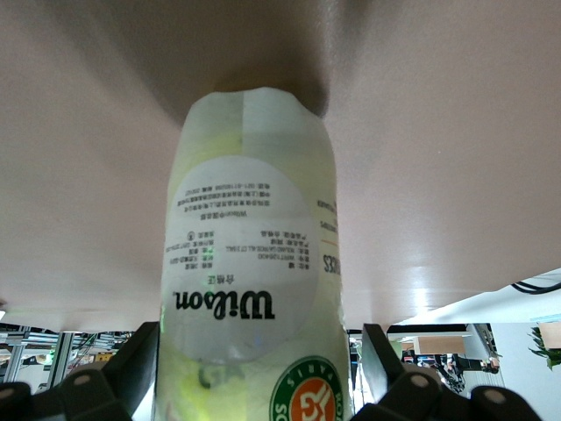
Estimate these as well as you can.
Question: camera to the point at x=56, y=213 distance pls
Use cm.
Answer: Approximately 26.5 cm.

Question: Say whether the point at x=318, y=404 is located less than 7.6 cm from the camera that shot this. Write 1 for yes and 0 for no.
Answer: 0

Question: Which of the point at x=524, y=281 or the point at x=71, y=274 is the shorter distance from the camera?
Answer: The point at x=71, y=274 is nearer.

